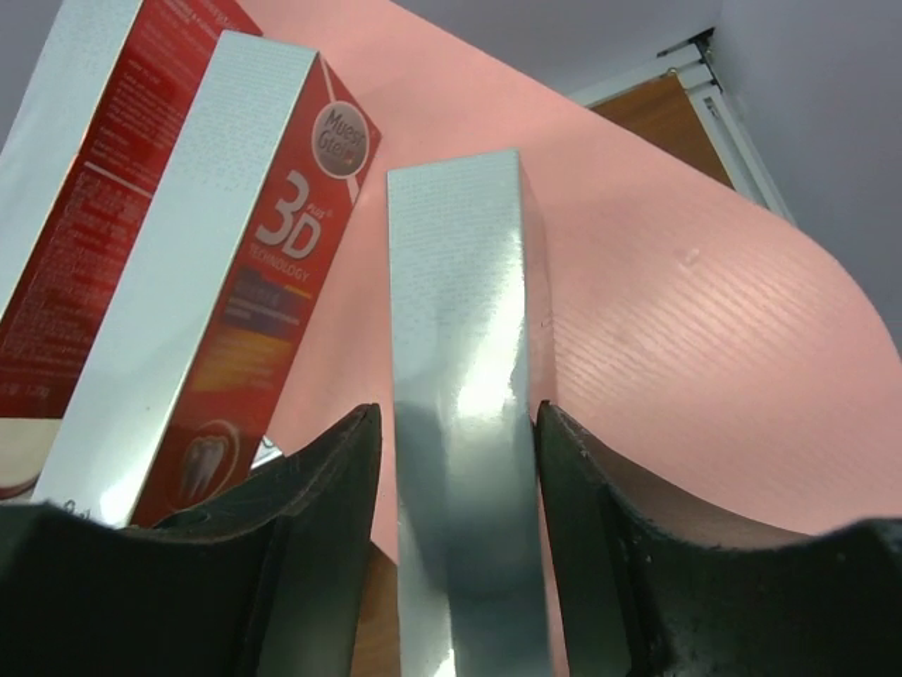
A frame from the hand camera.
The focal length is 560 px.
To line up with the gripper, the pink board at (x=664, y=282) should be shifted sideways, as seen in the image, to the left.
direction to move the pink board at (x=664, y=282) to reach the box at (x=458, y=367), left or right: left
